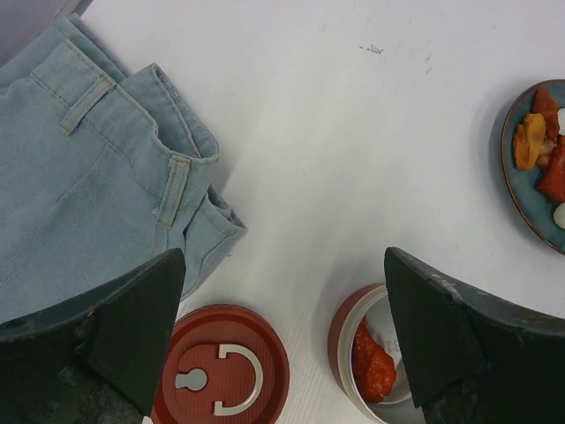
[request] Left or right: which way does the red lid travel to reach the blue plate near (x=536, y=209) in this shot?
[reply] Right
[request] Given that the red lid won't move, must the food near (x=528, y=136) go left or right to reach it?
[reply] Left
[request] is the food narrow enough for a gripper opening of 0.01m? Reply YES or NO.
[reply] NO
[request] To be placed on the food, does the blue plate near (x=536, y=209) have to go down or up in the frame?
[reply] Up
